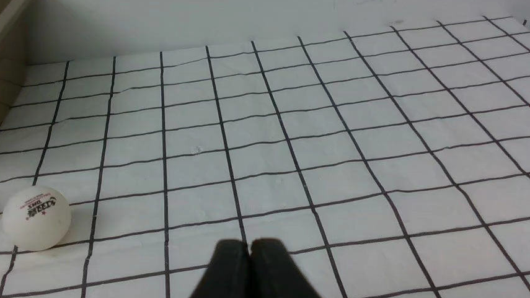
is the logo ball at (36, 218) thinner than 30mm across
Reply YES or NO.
NO.
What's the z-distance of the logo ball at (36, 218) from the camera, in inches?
Roughly 13.6in.
